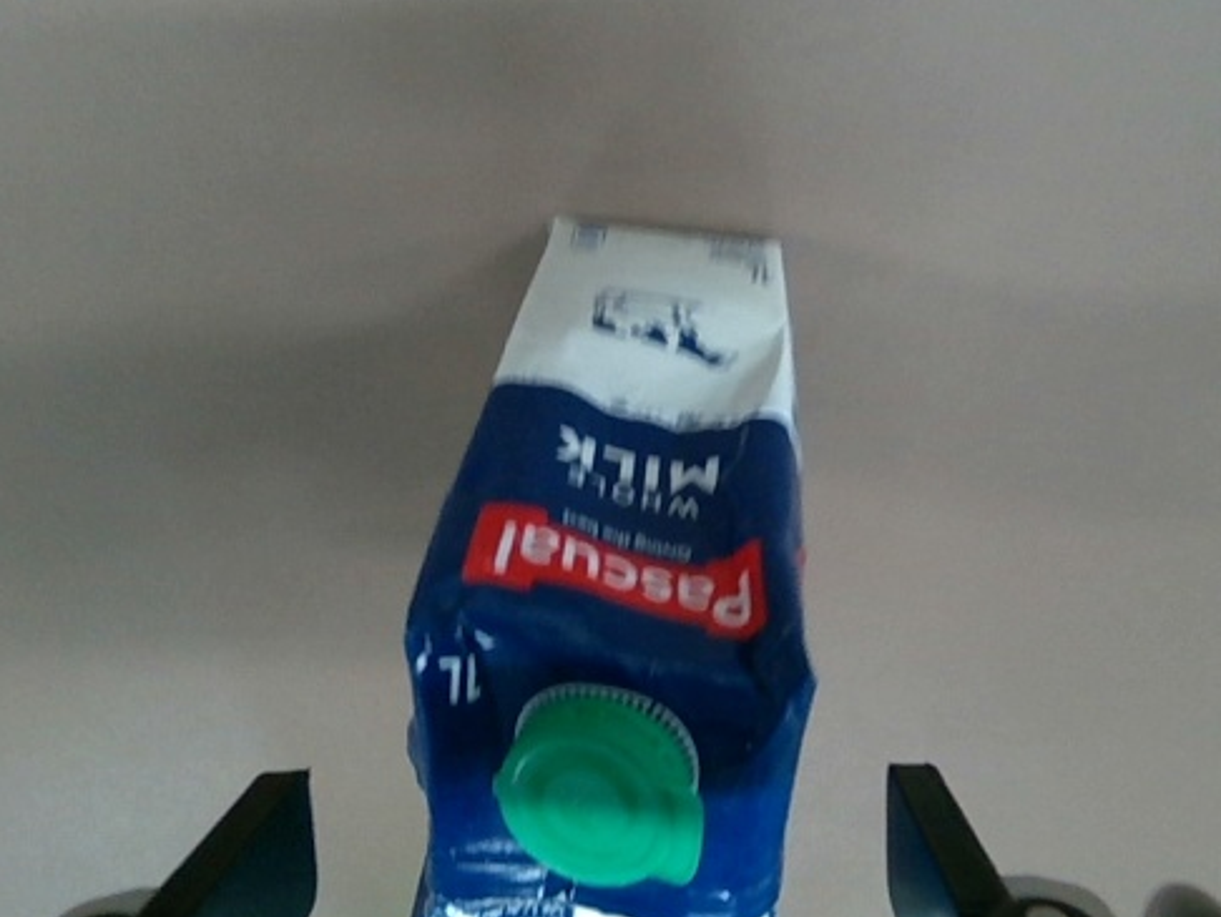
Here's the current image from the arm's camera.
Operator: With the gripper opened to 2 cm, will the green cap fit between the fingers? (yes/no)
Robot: No.
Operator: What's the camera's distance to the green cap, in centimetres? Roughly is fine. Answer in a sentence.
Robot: The distance from the camera to the green cap is 15 cm.
